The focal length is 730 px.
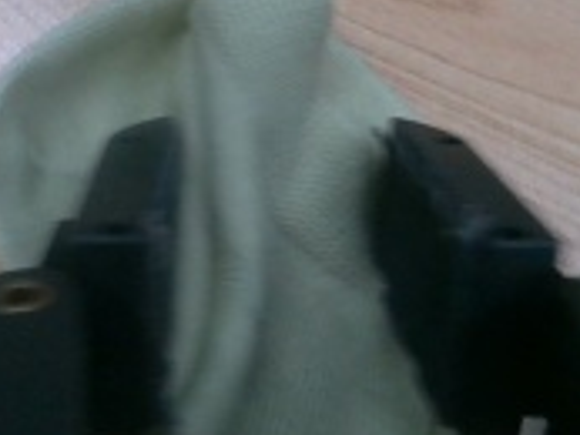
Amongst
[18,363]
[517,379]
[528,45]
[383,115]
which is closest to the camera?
[18,363]

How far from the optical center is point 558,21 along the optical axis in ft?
0.474

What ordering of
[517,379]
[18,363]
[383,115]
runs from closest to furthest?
[18,363] < [517,379] < [383,115]

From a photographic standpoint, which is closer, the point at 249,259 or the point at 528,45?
the point at 249,259

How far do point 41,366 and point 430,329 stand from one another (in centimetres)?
4.3

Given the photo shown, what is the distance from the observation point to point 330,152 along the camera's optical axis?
0.331 ft

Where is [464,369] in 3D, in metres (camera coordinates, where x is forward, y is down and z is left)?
(0.079, 0.015, -0.018)

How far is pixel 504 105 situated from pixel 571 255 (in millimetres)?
29

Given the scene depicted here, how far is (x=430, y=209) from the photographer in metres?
0.082

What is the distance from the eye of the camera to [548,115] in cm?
13.7

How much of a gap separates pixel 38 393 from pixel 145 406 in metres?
0.020

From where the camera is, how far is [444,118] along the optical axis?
0.431ft

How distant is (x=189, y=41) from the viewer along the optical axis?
10.3 centimetres

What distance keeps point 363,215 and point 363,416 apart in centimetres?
2.6

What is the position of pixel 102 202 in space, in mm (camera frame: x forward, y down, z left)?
(77, -2, 20)

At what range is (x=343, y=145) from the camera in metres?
0.102

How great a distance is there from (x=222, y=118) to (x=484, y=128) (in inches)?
2.21

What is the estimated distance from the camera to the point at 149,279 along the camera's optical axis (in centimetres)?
7.1

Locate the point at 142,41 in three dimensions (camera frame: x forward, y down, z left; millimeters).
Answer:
(102, -25, 21)

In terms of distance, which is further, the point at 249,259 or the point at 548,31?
the point at 548,31

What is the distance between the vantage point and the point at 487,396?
0.080 m
